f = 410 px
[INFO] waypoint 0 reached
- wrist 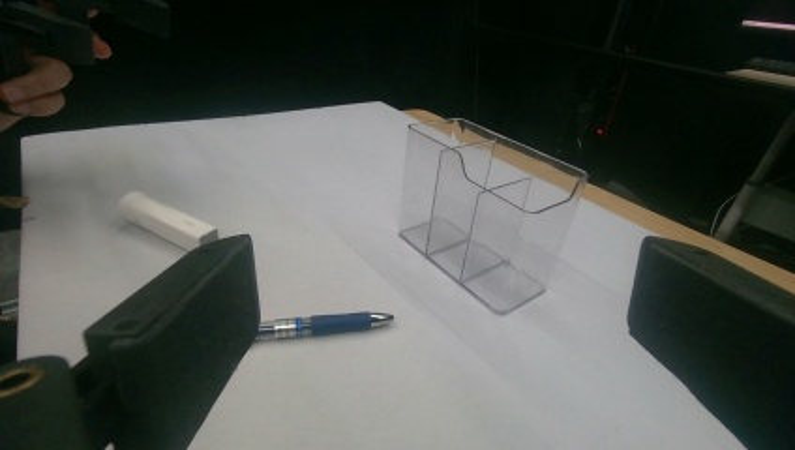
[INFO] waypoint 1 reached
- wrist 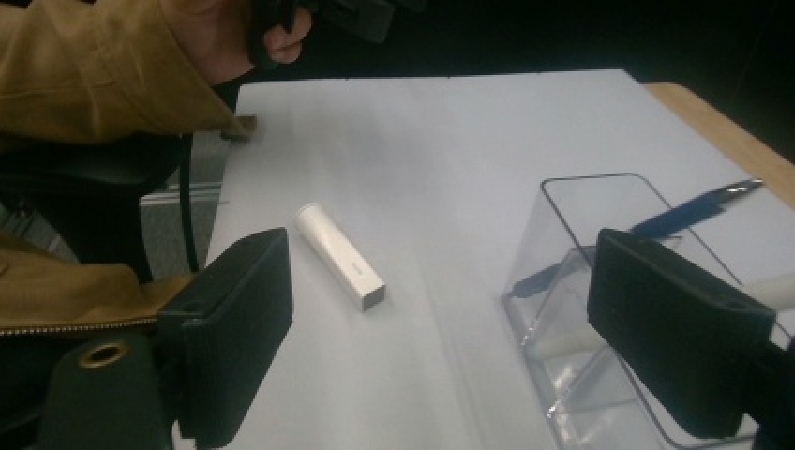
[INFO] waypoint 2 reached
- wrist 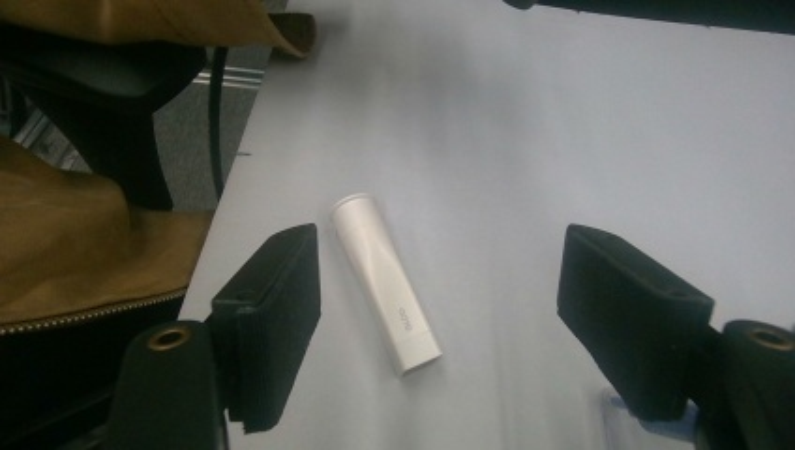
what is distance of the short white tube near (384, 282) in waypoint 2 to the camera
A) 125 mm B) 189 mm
B
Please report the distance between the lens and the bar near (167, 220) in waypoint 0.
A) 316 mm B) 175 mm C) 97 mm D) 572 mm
A
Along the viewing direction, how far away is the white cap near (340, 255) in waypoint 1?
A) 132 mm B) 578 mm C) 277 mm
C
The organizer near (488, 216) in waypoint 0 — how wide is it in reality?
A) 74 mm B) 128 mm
B
